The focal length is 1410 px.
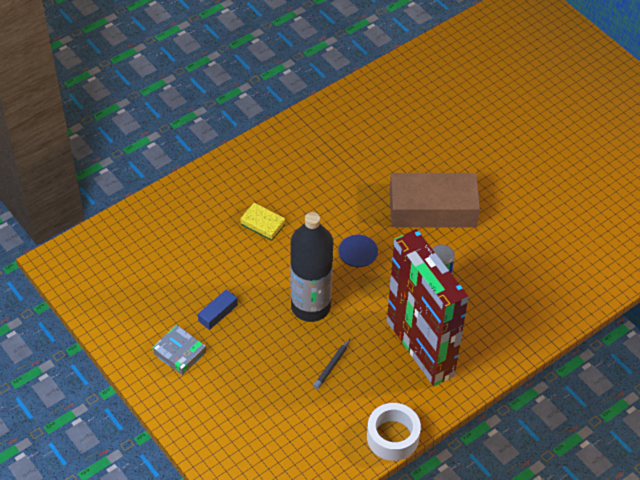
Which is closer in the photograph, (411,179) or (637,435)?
(411,179)

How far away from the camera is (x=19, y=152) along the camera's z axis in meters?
3.972

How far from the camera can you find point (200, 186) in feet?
10.752

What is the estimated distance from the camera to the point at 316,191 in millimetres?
3273

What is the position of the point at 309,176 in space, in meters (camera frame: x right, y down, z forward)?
(-0.025, -0.148, 3.300)

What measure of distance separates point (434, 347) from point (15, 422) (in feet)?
5.100

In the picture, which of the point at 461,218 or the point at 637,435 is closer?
the point at 461,218

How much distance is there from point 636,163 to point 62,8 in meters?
2.372

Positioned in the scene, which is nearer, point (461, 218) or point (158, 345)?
point (158, 345)

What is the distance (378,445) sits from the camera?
2.830 metres

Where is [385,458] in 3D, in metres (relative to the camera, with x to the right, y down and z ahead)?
(0.132, 0.442, 2.856)

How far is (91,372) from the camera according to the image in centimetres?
404.4

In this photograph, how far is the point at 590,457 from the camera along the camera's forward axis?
12.804 feet

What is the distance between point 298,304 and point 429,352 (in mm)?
309

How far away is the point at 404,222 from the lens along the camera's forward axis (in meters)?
3.199

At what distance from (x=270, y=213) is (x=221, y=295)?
252mm

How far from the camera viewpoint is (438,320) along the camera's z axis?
109.69 inches
